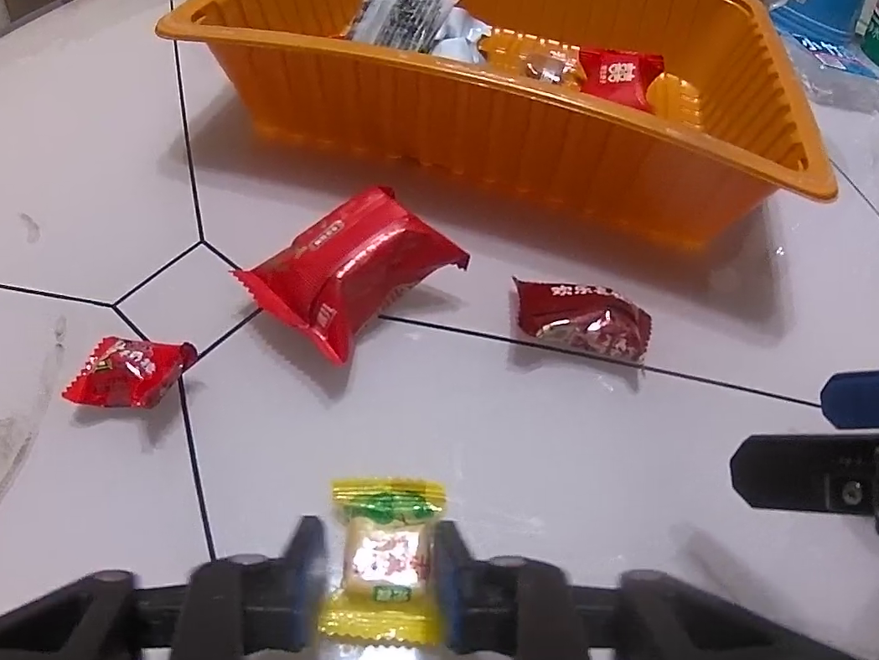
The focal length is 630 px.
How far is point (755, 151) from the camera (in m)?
0.228
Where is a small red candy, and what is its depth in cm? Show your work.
Location: (368, 250)
Opposite edges: (284, 322), (416, 217)
Size in pixels = √((416 - 284)² + (322 - 217)²) = 169 px
Physical size ≈ 5.5 cm
Distance = focal length × physical size / size in pixels = 630 × 5.5 / 169 = 20.5 cm
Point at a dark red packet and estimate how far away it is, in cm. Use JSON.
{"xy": [564, 314], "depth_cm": 20.3}
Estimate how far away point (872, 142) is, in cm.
32.2
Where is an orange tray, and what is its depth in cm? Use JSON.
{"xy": [568, 166], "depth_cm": 22.7}
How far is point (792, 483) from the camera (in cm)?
12.3
